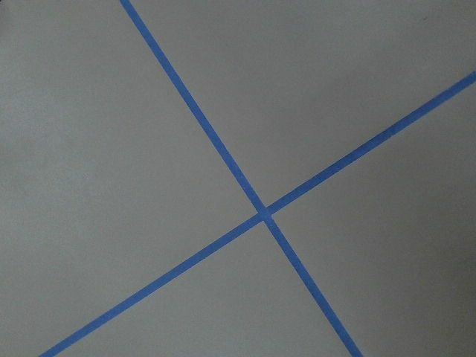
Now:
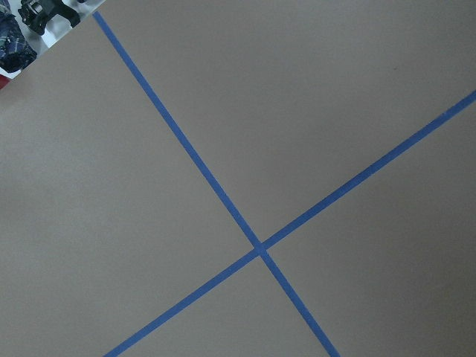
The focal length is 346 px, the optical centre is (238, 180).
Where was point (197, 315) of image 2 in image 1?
[192, 284]
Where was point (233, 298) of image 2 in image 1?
[232, 266]
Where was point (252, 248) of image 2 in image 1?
[256, 212]
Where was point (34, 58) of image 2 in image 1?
out of view
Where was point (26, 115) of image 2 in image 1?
[3, 55]
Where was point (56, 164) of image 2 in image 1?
[37, 112]
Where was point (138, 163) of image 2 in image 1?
[131, 114]
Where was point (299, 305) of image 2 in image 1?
[304, 275]
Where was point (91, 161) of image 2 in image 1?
[77, 110]
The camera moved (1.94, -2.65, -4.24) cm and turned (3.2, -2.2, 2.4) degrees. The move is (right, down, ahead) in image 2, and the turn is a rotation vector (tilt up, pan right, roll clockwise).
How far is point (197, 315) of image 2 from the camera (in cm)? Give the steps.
Match in image 1: (192, 284)
Lens distortion: small
With the camera's turn undone = (192, 284) rotated by (-3.2, 2.2, -2.4) degrees = (210, 307)
Disparity in x = 210 - 197 = 13 px
Pixels from centre = 210 - 238 = -28 px
Depth = (focal length * move right - pixels from centre * move ahead) / disparity = (346 * 1.94 - (-28) * (-4.24)) / 13 = (671.24 - 118.72) / 13 = 552.52 / 13 = 42.5 cm
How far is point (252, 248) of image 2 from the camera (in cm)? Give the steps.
Match in image 1: (256, 212)
Lens distortion: small
With the camera's turn undone = (256, 212) rotated by (-3.2, 2.2, -2.4) degrees = (271, 231)
Disparity in x = 271 - 252 = 19 px
Pixels from centre = 271 - 238 = 33 px
Depth = (focal length * move right - pixels from centre * move ahead) / disparity = (346 * 1.94 - 33 * (-4.24)) / 19 = (671.24 - (-139.92)) / 19 = 811.16 / 19 = 42.7 cm
